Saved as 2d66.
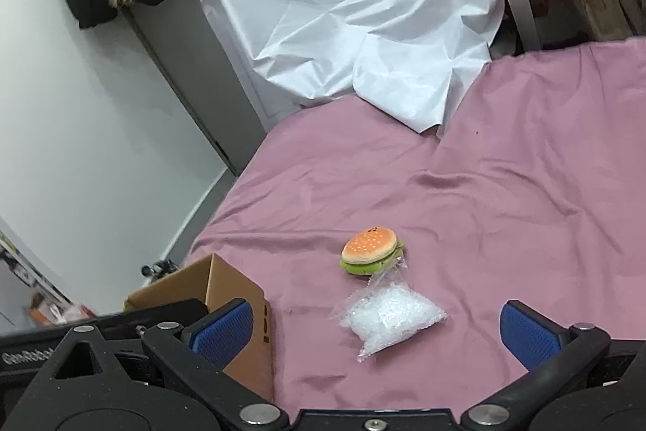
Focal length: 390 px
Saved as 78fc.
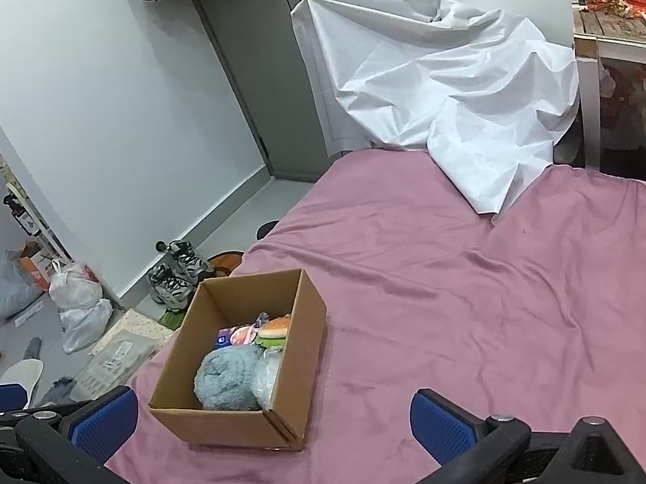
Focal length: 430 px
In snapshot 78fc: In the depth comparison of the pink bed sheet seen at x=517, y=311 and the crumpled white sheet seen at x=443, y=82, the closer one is the pink bed sheet.
